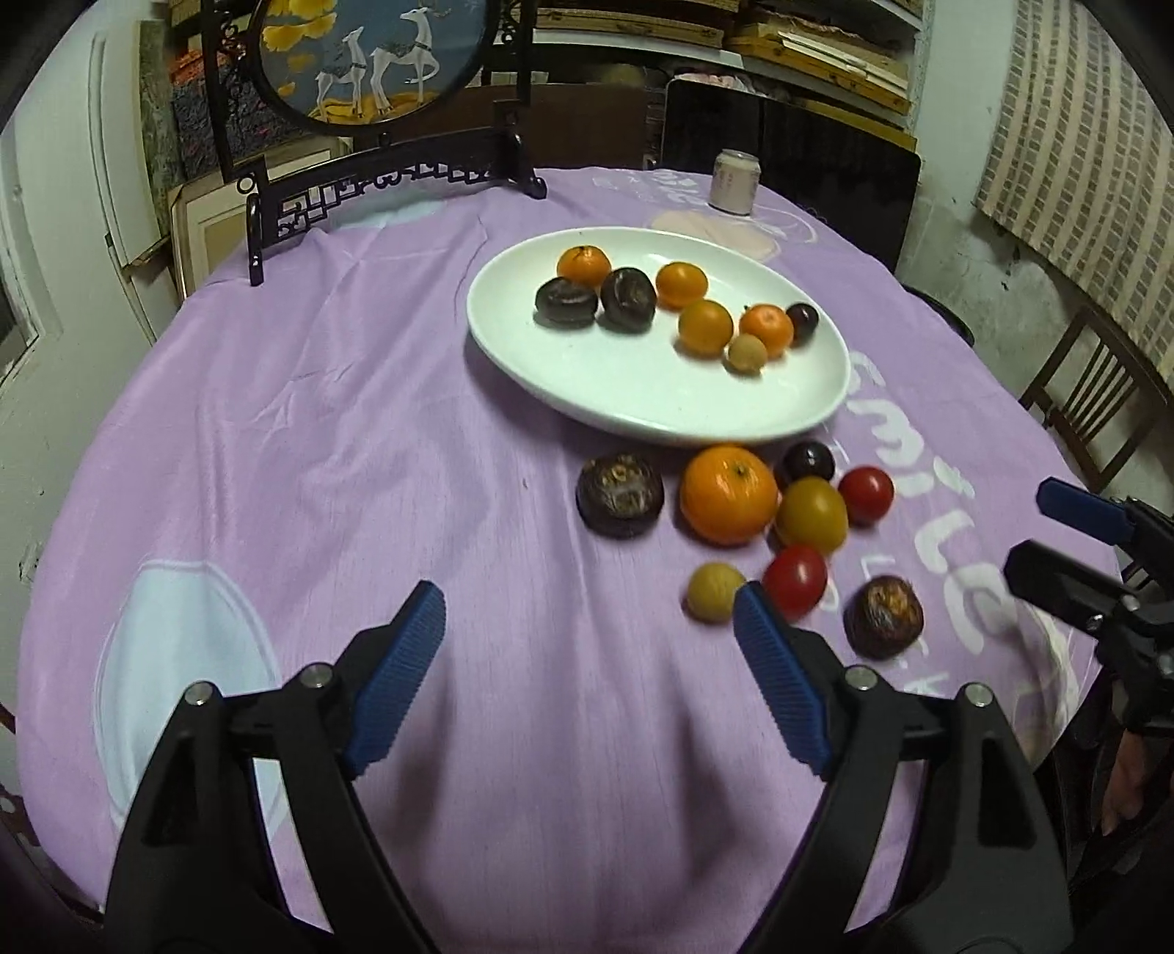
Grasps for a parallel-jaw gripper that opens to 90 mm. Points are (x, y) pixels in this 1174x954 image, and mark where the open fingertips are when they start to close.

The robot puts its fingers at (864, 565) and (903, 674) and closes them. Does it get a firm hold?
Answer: Yes

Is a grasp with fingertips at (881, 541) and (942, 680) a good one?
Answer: No

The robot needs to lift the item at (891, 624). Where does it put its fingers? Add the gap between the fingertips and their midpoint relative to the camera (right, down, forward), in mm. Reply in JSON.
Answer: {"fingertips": [[850, 569], [910, 671]], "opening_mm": 61, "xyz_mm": [137, 71, 167]}

